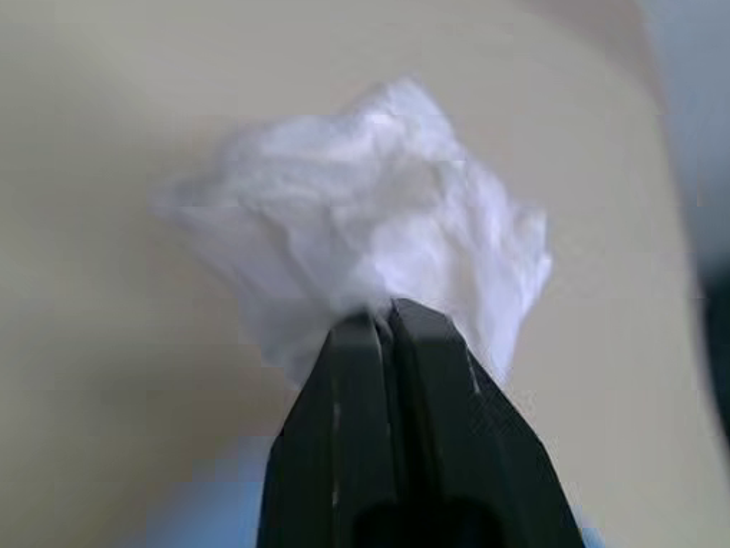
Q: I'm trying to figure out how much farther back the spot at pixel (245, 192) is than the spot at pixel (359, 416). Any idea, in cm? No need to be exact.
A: 4 centimeters
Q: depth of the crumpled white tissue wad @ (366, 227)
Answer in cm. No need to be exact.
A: 10 centimeters
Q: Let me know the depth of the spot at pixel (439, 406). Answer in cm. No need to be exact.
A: 7 centimeters
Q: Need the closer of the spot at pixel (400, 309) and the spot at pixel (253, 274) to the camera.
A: the spot at pixel (400, 309)
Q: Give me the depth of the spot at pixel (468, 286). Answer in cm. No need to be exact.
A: 12 centimeters
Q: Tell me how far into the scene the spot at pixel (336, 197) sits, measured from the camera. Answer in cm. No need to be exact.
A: 11 centimeters
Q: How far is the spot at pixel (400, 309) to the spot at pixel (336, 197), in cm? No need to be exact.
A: 3 centimeters
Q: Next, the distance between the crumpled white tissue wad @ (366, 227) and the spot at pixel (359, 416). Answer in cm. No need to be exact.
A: 5 centimeters
